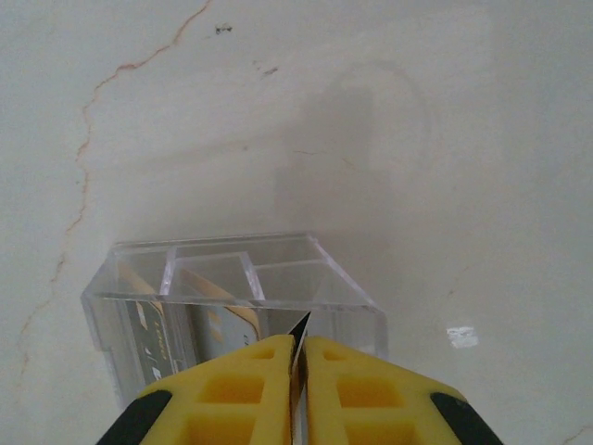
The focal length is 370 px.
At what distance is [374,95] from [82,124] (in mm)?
122

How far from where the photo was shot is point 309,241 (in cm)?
15.8

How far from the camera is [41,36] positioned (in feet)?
0.477

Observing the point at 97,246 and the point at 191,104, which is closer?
the point at 191,104

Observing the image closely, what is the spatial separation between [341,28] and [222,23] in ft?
0.147

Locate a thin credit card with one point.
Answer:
(299, 329)

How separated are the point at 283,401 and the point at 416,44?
12.8 cm

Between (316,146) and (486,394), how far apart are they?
14.0 cm

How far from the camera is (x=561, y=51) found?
128 mm

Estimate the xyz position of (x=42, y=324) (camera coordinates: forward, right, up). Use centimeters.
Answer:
(18.4, -12.9, -5.2)

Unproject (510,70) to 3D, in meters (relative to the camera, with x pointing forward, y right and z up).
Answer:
(0.132, 0.079, 0.055)

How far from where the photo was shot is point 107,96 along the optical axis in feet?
0.491

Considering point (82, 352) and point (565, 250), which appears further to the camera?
point (82, 352)

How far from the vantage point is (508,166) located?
0.141 meters

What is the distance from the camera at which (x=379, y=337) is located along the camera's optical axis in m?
0.166

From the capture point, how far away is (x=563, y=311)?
15.4 cm

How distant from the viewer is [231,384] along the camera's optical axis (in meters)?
0.071
